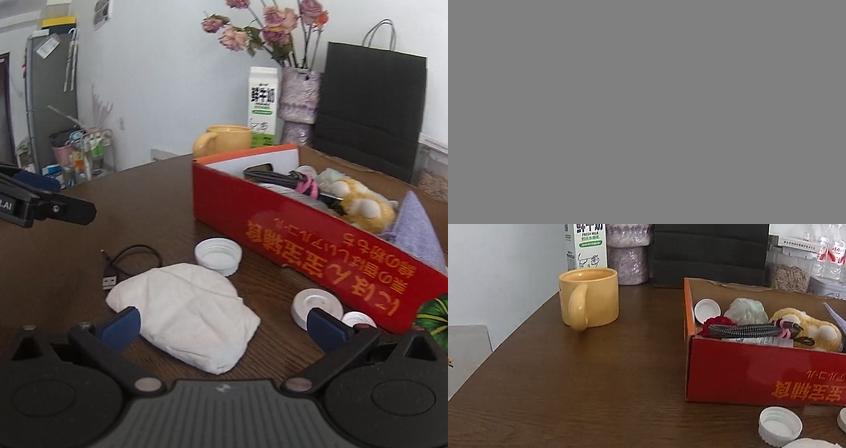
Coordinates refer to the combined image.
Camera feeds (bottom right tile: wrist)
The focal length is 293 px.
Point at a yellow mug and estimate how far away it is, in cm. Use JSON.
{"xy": [590, 302], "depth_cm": 41.7}
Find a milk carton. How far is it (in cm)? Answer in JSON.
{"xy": [585, 231], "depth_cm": 53.3}
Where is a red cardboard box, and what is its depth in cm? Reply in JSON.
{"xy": [807, 380], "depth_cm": 25.8}
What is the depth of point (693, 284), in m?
0.44
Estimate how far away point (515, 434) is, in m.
0.25
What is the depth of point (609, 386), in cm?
31.3
